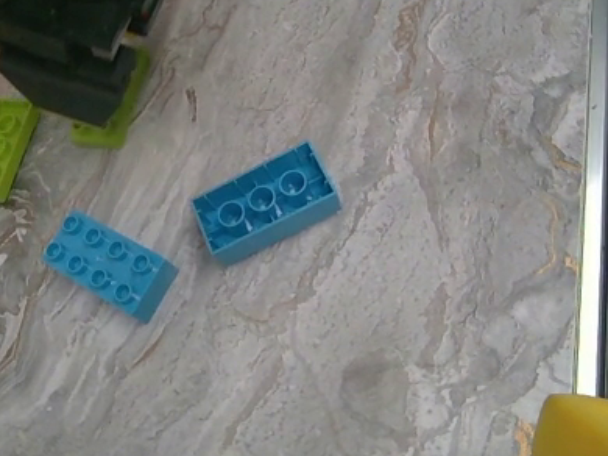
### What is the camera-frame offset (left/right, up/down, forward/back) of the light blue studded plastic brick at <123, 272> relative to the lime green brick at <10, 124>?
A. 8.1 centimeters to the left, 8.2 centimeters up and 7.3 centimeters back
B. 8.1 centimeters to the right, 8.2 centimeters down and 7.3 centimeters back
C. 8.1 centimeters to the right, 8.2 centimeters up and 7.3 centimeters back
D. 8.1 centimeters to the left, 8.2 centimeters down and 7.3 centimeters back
B. 8.1 centimeters to the right, 8.2 centimeters down and 7.3 centimeters back

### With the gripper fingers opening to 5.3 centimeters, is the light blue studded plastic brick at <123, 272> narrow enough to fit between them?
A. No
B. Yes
B. Yes

